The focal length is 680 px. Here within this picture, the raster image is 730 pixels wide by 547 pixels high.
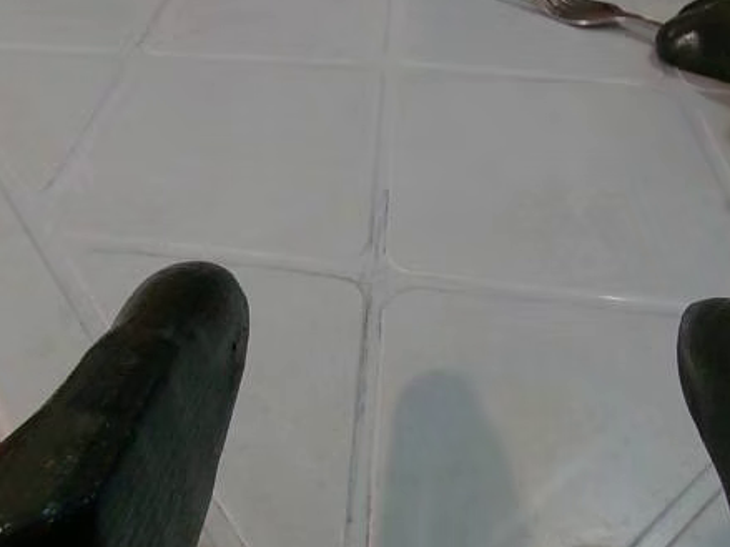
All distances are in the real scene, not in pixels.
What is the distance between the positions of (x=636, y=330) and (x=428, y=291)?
56 millimetres

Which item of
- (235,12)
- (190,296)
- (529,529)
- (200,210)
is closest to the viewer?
(190,296)

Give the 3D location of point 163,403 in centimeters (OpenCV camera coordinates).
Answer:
(-2.0, 1.3, 7.1)

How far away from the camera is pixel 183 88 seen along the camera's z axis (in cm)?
26.9

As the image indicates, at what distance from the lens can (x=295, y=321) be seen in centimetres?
18.3

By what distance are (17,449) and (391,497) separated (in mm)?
96

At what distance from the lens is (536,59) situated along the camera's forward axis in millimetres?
263

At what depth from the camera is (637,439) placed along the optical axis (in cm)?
15.0

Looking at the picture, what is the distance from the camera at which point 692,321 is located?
9.8cm

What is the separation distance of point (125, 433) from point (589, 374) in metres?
0.125

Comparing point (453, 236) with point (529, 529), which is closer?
point (529, 529)

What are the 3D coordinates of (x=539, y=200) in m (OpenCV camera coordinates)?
(0.055, -0.023, 0.207)

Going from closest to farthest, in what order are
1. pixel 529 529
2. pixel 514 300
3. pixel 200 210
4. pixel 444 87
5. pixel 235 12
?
pixel 529 529 → pixel 514 300 → pixel 200 210 → pixel 444 87 → pixel 235 12

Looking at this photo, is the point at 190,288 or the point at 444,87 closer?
the point at 190,288

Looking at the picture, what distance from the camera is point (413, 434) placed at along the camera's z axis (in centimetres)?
15.6

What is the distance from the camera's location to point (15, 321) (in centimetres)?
19.3

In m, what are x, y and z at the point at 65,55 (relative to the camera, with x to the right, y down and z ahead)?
(-0.125, -0.092, 0.296)

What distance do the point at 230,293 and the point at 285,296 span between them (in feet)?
0.296

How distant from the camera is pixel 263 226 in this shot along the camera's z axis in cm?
21.0

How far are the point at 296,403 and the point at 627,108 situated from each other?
160 mm

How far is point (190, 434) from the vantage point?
0.262 ft

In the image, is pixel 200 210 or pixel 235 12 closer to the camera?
pixel 200 210

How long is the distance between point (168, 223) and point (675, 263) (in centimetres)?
15.2
